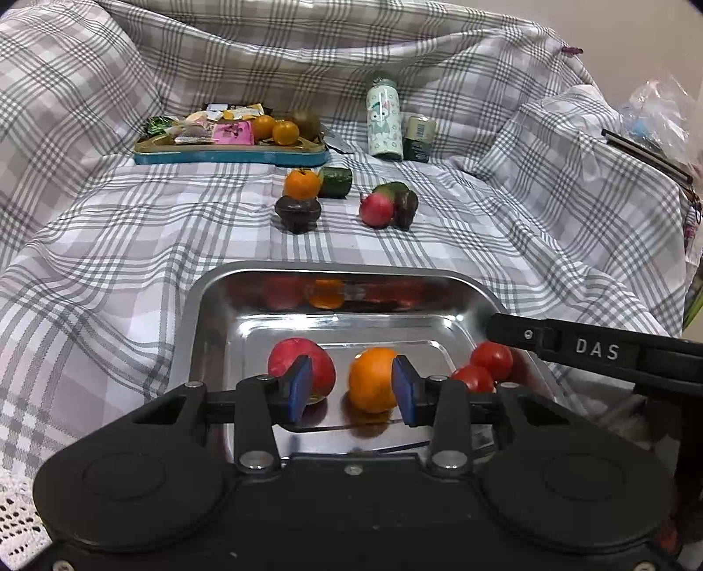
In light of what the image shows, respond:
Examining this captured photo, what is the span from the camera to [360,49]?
502 mm

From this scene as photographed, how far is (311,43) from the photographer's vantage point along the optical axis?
49.7 centimetres

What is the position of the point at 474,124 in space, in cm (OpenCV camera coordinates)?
(24.4, -33.0, 57.9)

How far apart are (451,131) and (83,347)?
67.8cm

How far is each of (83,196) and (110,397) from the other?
32.1cm

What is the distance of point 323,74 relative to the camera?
52.6cm

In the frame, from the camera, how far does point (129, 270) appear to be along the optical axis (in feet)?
0.719

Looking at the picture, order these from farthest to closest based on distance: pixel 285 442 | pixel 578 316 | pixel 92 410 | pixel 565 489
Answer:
pixel 578 316 > pixel 285 442 > pixel 92 410 > pixel 565 489

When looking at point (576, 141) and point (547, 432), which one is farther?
point (576, 141)

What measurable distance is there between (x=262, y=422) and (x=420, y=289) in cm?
22.2

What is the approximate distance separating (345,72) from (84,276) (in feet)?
1.831

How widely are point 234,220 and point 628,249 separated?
17.85 inches

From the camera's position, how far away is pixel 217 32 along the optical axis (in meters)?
0.442

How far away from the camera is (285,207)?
0.297m

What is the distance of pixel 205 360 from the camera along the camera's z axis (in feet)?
0.594

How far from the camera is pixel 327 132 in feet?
1.936

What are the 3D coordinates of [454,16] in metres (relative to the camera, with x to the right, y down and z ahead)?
(0.201, -0.544, 0.470)

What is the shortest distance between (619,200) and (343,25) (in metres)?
0.557

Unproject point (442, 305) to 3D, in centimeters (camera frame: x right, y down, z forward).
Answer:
(7.9, 1.7, 28.8)

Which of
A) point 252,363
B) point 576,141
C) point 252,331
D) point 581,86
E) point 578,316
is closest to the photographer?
point 252,363

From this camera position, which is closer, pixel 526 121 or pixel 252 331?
pixel 252 331

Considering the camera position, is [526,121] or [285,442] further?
[526,121]

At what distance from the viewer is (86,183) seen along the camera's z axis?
0.309m
